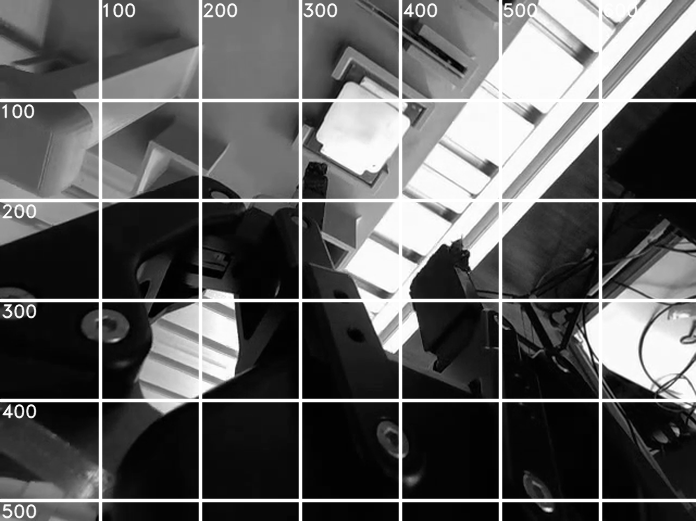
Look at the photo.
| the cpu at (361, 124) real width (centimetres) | 4.3 |
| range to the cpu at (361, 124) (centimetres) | 24.0 |
